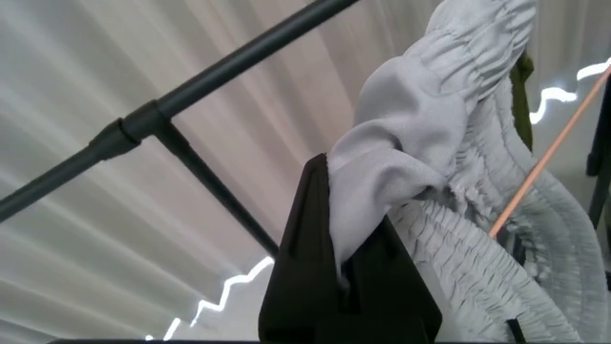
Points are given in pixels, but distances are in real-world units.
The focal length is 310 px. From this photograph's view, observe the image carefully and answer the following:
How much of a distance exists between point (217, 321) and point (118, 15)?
1325 mm

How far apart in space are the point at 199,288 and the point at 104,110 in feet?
3.00

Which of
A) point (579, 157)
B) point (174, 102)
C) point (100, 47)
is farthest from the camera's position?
point (579, 157)

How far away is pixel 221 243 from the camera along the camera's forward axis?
4.522 feet

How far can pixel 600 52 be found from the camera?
143.7 cm

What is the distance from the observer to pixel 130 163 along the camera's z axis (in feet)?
3.44

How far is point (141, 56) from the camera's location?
2.838ft

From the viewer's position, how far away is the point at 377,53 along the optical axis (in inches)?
43.39

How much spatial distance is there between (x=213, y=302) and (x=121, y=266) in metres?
0.49

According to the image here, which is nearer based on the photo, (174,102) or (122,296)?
(174,102)

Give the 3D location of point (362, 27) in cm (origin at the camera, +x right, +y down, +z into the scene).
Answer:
(19.9, -49.7, 103.1)

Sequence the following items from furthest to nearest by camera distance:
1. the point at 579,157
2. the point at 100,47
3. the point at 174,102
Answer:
the point at 579,157 → the point at 100,47 → the point at 174,102

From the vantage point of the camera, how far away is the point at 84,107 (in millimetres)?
887

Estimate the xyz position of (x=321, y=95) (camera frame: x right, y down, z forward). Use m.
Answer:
(0.066, -0.292, 1.131)

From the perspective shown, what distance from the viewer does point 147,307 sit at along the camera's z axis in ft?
4.58

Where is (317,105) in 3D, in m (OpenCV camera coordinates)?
(0.053, -0.258, 1.150)

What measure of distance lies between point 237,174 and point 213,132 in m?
0.21

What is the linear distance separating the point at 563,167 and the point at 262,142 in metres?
1.21

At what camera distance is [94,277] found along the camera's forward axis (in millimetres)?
1217

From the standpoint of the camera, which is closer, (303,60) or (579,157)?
(303,60)

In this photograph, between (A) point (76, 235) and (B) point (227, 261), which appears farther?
(B) point (227, 261)

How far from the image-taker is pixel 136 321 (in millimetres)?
1421

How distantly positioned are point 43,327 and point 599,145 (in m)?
1.93
